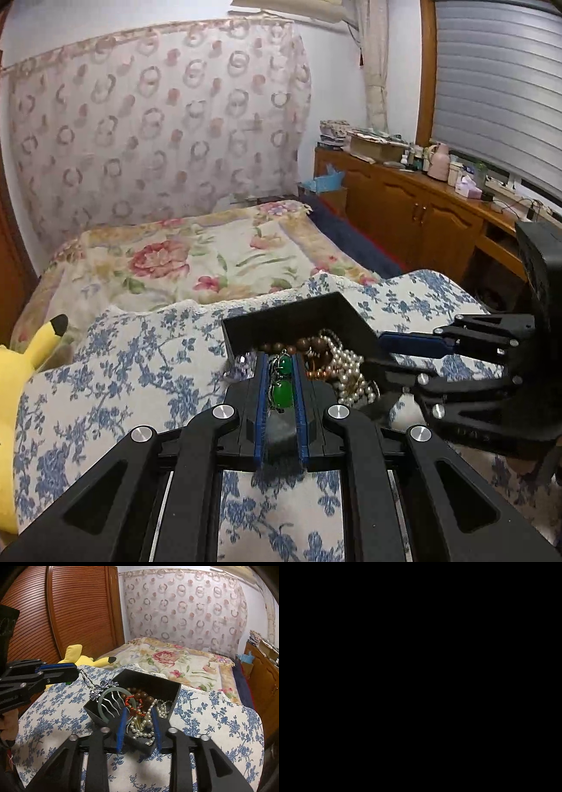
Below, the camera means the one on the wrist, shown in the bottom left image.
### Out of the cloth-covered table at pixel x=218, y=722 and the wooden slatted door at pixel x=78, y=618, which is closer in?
the cloth-covered table

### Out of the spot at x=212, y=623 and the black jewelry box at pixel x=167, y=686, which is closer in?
the black jewelry box at pixel x=167, y=686

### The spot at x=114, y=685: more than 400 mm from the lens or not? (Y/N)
N

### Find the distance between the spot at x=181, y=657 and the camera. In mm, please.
~993 mm

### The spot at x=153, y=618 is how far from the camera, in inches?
~67.5 in

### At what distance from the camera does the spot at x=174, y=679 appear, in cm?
~72.0 cm

